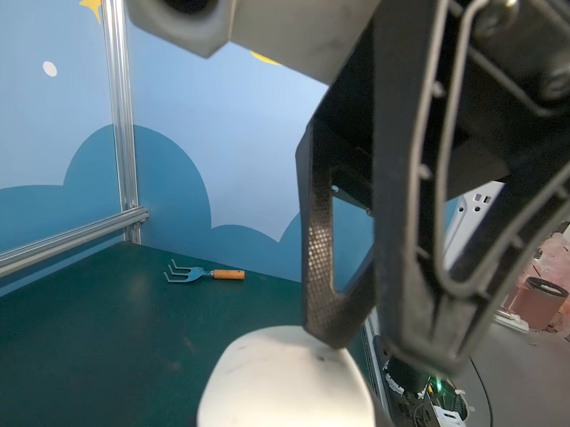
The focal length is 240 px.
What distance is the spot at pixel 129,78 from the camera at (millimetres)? 643 mm
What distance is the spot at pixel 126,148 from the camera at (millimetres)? 675 mm
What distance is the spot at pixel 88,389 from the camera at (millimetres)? 312 mm
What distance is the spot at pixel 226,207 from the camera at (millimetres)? 706 mm
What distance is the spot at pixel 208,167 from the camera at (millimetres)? 681 mm
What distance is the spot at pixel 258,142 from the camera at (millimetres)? 647 mm
